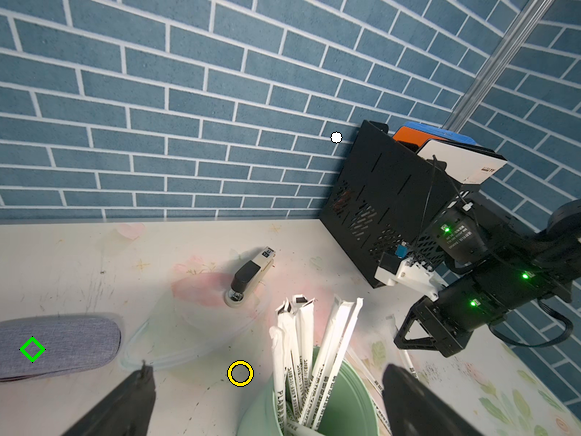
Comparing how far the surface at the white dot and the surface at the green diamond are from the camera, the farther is the surface at the white dot.
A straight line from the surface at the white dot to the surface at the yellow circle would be 0.514m long.
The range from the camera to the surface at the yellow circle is 0.348m.
